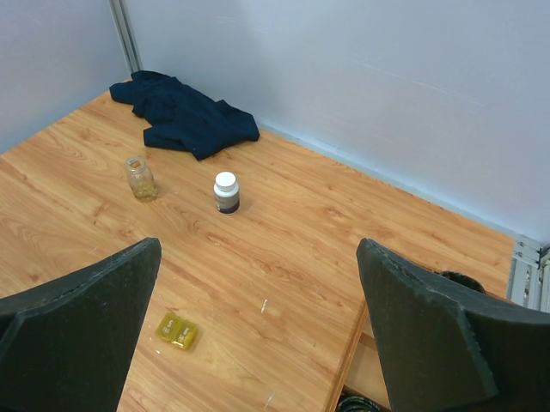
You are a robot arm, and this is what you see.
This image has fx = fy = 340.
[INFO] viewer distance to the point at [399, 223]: 718 mm
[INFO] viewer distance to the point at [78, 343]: 89 mm
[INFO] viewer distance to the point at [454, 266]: 658 mm
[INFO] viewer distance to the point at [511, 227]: 731 mm
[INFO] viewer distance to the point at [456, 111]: 632 mm
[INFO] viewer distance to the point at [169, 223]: 687 mm
